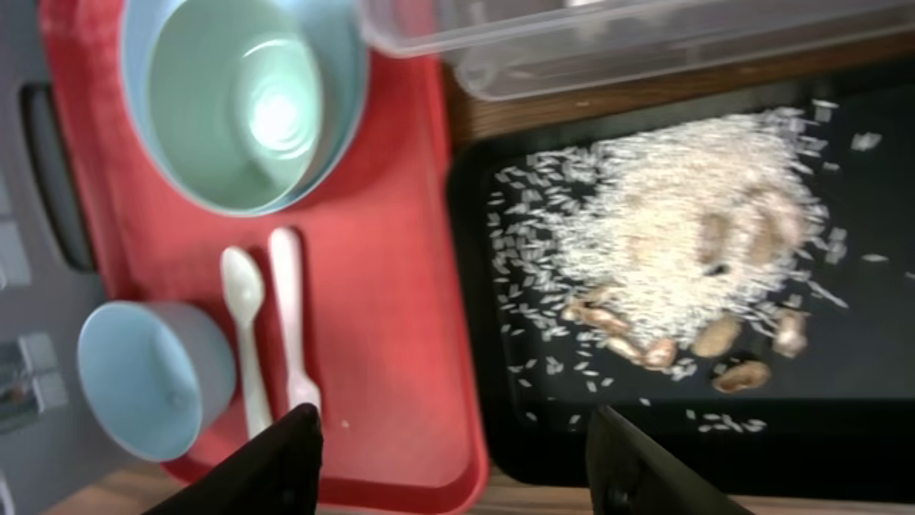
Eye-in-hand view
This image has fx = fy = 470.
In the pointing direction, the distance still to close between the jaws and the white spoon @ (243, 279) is 215 mm.
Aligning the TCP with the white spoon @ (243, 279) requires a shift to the left.
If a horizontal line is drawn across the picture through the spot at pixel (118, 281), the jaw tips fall below it.
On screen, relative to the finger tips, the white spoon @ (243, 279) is higher.
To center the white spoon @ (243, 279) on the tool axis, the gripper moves 148 mm to the left and 78 mm down.
